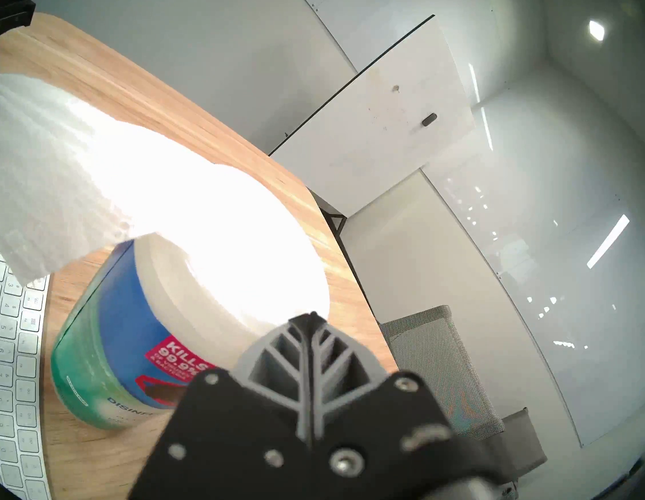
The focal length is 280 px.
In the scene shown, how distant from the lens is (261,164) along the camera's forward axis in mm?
776

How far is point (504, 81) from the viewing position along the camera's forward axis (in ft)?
8.096

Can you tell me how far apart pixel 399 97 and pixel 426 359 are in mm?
1834

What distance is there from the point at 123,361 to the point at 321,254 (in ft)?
2.175

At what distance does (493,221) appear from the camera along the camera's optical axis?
2.357 metres

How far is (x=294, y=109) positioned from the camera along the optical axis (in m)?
2.074

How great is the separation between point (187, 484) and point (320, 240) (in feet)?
2.564

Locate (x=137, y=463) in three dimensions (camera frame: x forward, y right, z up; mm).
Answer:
(188, -153, -181)

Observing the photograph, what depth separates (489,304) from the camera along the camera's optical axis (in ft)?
7.243

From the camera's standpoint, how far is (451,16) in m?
1.794

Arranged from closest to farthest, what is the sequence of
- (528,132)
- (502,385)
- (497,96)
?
(502,385) → (528,132) → (497,96)

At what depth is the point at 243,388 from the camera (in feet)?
0.232

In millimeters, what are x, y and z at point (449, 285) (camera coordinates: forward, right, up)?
(2431, 1122, -314)

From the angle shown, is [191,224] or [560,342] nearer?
[191,224]

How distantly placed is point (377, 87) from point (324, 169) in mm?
748

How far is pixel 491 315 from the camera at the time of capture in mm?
2181

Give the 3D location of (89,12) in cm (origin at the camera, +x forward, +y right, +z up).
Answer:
(104.6, -126.1, 130.4)

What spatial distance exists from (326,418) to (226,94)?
216.1 cm

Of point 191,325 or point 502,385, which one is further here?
point 502,385

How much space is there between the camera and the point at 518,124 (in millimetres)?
2408

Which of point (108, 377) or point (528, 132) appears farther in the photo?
point (528, 132)

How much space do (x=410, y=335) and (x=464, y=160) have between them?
90.22 inches

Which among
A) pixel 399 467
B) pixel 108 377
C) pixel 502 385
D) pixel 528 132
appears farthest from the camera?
pixel 528 132
